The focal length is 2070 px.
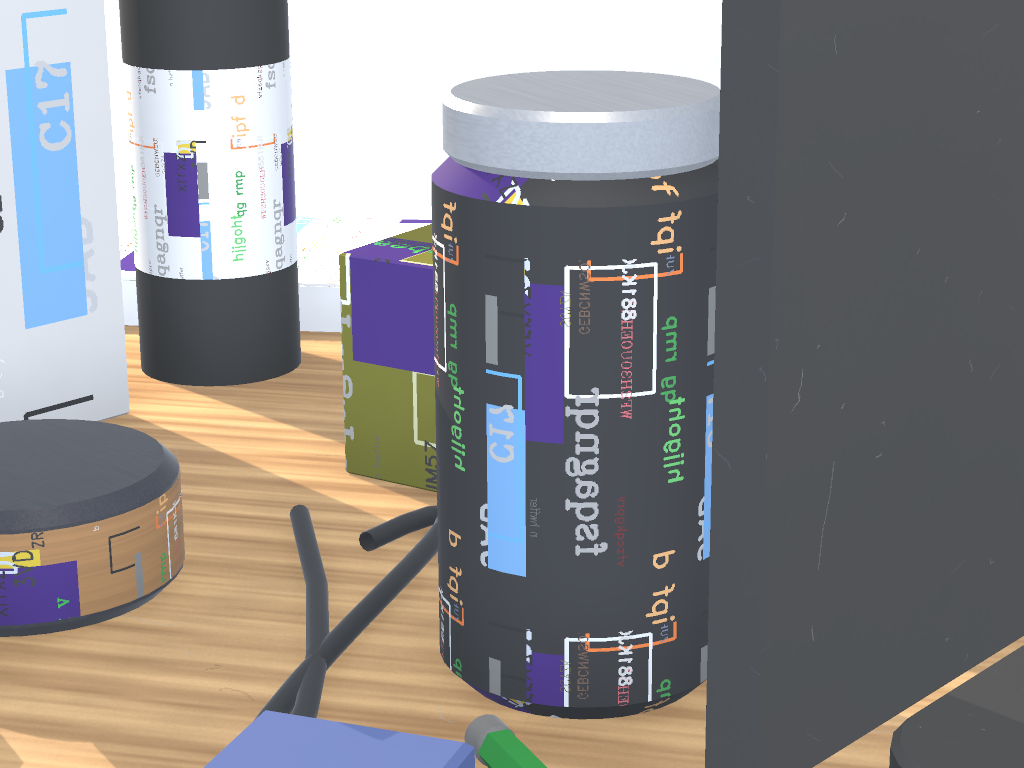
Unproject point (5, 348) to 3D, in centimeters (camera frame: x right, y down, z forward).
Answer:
(-16.6, -1.2, 68.0)

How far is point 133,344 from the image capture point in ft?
2.653

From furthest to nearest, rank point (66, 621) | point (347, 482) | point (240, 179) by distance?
point (240, 179)
point (347, 482)
point (66, 621)

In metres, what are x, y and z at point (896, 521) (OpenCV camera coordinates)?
(0.050, 0.018, 0.271)

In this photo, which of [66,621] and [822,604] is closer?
[822,604]

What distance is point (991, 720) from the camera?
46.8 centimetres

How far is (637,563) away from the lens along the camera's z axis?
476 mm

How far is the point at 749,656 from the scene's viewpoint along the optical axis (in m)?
0.253

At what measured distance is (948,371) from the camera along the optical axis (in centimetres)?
27.3

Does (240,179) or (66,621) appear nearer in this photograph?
(66,621)

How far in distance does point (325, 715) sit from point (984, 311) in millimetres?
259

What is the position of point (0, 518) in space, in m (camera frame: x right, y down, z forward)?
(-0.131, 0.034, 0.529)

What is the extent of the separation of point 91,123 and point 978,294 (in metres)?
0.465

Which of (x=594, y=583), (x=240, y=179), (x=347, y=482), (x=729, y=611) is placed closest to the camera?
(x=729, y=611)

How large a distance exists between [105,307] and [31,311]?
30 mm

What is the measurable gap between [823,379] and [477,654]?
25.5 cm

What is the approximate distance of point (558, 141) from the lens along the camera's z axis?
0.449 m

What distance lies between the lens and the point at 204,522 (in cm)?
62.0

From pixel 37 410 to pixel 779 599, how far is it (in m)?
0.481

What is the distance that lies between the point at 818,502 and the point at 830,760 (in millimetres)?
230

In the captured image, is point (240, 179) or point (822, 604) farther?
point (240, 179)

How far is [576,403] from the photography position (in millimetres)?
463

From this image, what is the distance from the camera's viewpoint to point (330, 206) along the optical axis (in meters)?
3.137
